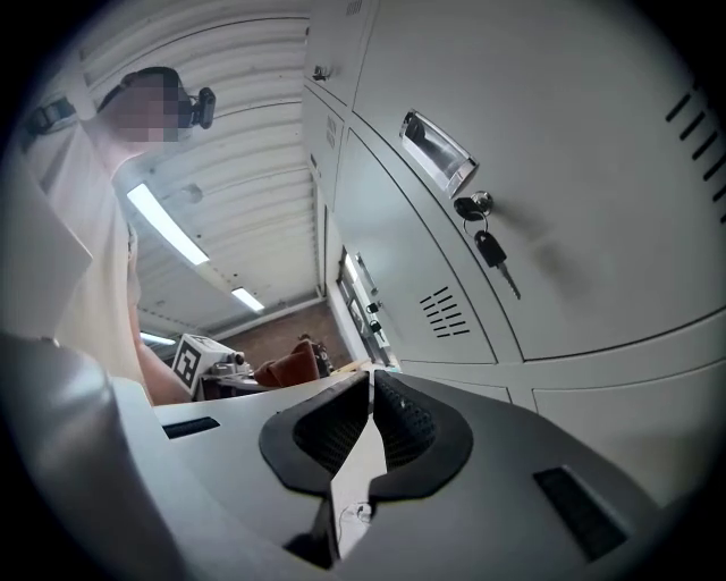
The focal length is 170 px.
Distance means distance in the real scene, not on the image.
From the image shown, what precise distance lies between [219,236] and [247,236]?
36.6cm

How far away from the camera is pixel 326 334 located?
3.641 m

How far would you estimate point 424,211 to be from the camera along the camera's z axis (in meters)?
0.179

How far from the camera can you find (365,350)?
333.1 centimetres

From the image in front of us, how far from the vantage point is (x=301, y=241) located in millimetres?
2549

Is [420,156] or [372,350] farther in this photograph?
[372,350]

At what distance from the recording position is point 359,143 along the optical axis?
0.240 meters

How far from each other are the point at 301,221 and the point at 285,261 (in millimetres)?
852

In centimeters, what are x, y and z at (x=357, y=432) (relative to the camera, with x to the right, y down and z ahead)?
(-0.6, 9.0, 8.8)

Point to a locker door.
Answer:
(533, 203)

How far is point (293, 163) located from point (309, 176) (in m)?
0.243

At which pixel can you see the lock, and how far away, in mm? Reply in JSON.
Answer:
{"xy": [483, 202], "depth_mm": 113}

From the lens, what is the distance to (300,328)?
3585 mm

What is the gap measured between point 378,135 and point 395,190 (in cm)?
8.5

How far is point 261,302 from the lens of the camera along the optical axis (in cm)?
340.7

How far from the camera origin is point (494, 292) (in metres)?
0.134

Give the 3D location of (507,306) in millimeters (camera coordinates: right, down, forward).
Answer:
(121, 16, 125)

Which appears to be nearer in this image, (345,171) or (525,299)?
(525,299)

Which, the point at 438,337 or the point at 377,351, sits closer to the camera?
the point at 438,337
